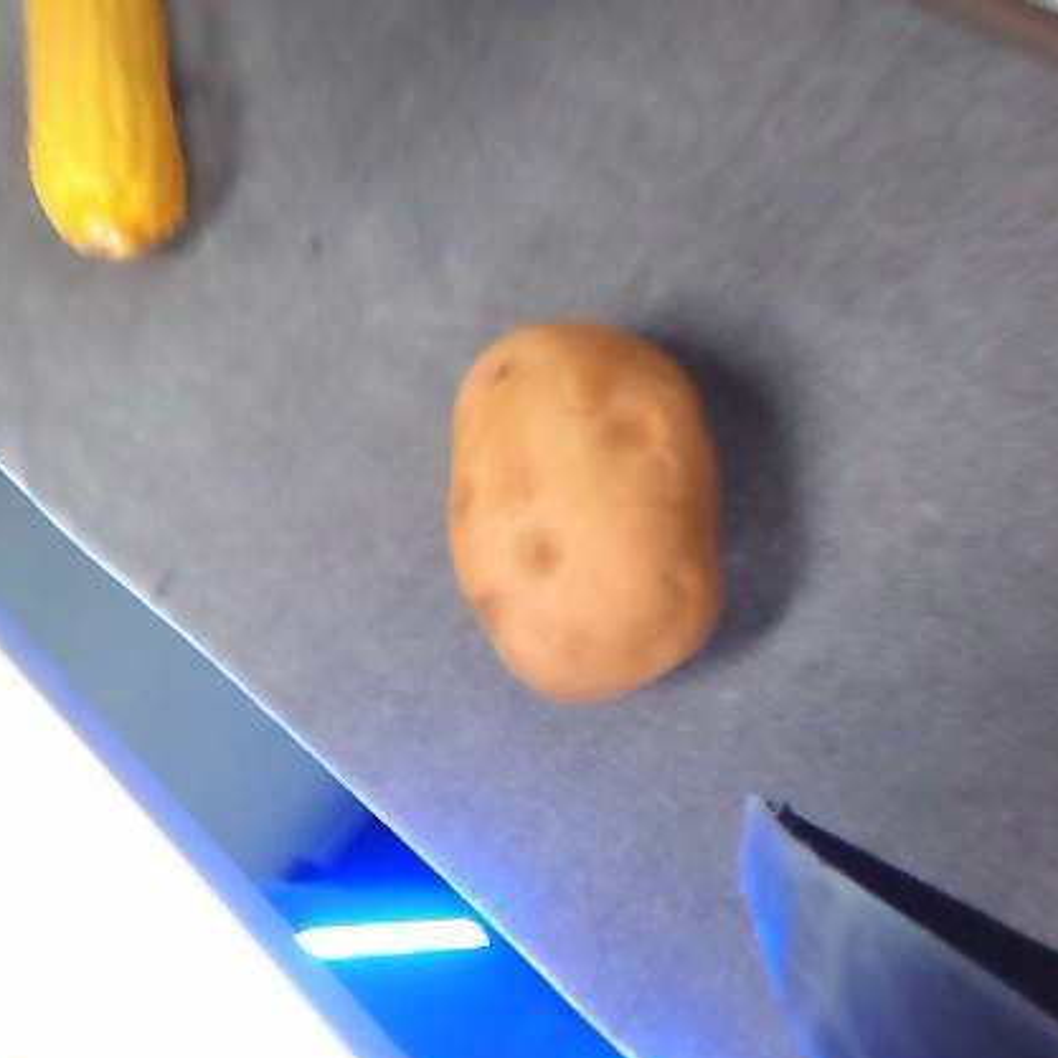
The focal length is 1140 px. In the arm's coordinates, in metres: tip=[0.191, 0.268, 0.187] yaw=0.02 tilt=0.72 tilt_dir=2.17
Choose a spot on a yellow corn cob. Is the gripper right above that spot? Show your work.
Yellow corn cob: at (102, 125)
Going straight down, the gripper lands at: (686, 871)
Offset right in the picture ≈ -0.158 m
Offset up in the picture ≈ 0.222 m
Picture right, in the arm's axes = (cos(yaw), sin(yaw)) = (cos(0.02), sin(0.02)) = (1.000, 0.020)
Picture up, in the arm's axes = (-sin(yaw), cos(yaw)) = (-0.020, 1.000)
Move = offset right · picture right + offset up · picture up = -0.158 · (1.000, 0.020) + 0.222 · (-0.020, 1.000) = (-0.162, 0.219) m
Goal = tip + move = (0.191, 0.268) + (-0.162, 0.219) = (0.029, 0.487) m
Length of the move = √((-0.162)² + 0.219²) = 0.272 m
Lined up (within 0.02 m)? 0.272 ≥ 0.02, so no
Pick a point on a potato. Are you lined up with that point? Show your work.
Potato: at (587, 475)
Going straight down, the gripper lands at: (686, 871)
Offset right in the picture ≈ -0.006 m
Offset up in the picture ≈ 0.084 m
Picture right, in the arm's axes = (cos(yaw), sin(yaw)) = (cos(0.02), sin(0.02)) = (1.000, 0.020)
Picture up, in the arm's axes = (-sin(yaw), cos(yaw)) = (-0.020, 1.000)
Move = offset right · picture right + offset up · picture up = -0.006 · (1.000, 0.020) + 0.084 · (-0.020, 1.000) = (-0.008, 0.084) m
Goal = tip + move = (0.191, 0.268) + (-0.008, 0.084) = (0.183, 0.352) m
Length of the move = √((-0.008)² + 0.084²) = 0.084 m
Lined up (within 0.02 m)? 0.084 ≥ 0.02, so no
